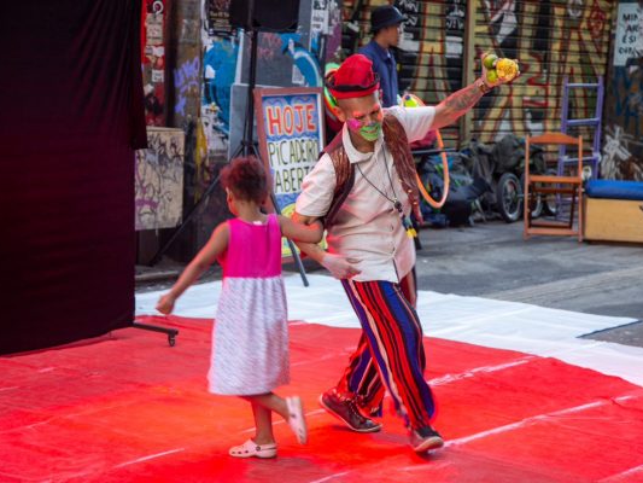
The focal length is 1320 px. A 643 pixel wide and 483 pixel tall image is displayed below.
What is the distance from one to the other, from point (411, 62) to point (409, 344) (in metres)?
9.84

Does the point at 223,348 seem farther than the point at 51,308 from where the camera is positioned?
No

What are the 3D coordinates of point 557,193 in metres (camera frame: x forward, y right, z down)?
(14.68, 2.63, -0.53)

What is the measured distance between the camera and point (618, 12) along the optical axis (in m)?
18.7

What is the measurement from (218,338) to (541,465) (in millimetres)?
1500

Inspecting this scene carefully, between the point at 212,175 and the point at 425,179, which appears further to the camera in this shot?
the point at 425,179

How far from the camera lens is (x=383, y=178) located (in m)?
5.91

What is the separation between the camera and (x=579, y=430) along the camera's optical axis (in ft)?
20.8

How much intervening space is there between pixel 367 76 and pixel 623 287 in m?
5.73

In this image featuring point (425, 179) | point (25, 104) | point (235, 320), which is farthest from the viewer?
point (425, 179)

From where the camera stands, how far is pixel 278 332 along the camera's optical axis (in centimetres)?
560

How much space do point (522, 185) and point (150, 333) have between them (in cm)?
807

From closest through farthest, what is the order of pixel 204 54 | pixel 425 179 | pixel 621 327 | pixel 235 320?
pixel 235 320 < pixel 621 327 < pixel 204 54 < pixel 425 179

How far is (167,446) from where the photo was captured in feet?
19.2

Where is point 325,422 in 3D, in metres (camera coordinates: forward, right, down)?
(6.38, 0.02, 0.87)

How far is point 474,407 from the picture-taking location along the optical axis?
6730 mm

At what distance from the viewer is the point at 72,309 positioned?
764 centimetres

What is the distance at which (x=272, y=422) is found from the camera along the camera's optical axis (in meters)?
6.25

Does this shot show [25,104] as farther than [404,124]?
Yes

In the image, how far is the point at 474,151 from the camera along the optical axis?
1552 cm

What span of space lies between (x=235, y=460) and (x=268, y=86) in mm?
6904

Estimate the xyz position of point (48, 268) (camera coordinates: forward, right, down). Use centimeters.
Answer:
(745, -154, 15)

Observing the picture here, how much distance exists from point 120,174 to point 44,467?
2.77 m
